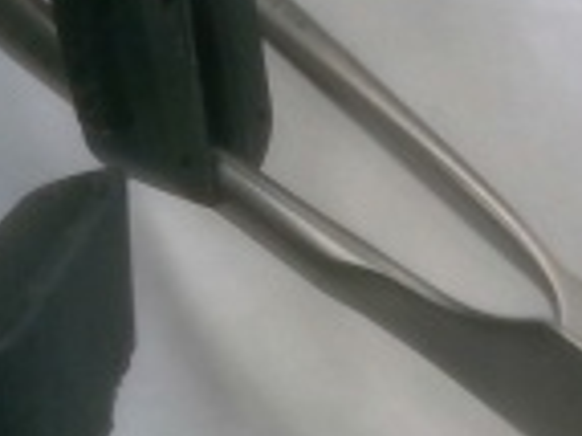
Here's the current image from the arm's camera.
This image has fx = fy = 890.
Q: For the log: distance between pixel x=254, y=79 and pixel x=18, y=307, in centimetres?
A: 8.3
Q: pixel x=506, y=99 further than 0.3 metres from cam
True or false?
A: False
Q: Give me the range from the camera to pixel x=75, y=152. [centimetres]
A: 20.7
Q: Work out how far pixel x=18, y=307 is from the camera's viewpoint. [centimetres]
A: 7.2
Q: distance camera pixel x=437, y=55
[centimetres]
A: 23.6
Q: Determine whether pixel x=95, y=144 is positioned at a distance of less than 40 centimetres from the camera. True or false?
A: True
